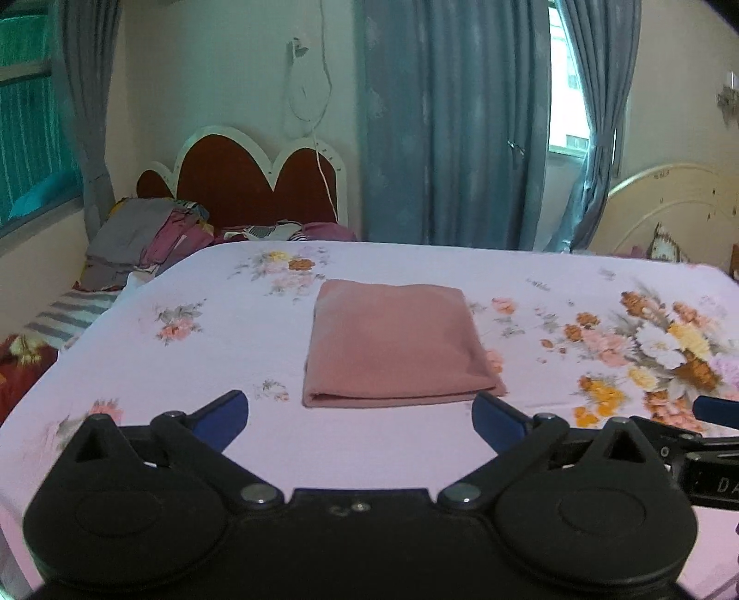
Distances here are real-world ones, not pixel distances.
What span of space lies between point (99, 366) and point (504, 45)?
1.747 meters

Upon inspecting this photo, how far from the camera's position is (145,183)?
5.711 ft

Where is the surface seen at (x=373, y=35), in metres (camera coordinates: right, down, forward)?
(0.050, -1.216, 1.149)

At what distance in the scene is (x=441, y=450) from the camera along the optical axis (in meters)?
0.356

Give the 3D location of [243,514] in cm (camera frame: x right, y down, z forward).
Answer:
(-2.2, 3.8, 5.4)

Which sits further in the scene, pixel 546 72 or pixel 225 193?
pixel 225 193

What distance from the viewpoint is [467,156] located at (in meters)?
1.383

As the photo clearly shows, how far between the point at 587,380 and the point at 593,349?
0.086 meters

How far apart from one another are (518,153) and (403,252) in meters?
0.931

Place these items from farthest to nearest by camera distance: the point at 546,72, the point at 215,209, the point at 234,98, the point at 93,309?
the point at 215,209, the point at 234,98, the point at 93,309, the point at 546,72

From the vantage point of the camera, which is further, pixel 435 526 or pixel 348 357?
pixel 348 357

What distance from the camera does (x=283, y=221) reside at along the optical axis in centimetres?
171.1

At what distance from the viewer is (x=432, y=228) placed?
1.599m

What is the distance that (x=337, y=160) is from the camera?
5.052 ft

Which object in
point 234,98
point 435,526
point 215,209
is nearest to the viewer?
point 435,526

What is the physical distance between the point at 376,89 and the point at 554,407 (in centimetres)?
143.4

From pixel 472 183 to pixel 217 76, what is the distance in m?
1.449

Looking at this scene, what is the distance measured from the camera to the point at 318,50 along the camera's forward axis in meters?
1.293

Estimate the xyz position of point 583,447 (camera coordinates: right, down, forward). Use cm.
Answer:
(6.3, 3.8, 7.7)

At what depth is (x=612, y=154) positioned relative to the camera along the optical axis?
1.188 meters

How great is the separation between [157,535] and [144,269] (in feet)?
5.288

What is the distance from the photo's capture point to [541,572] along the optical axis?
0.037 m

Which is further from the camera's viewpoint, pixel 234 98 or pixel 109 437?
pixel 234 98
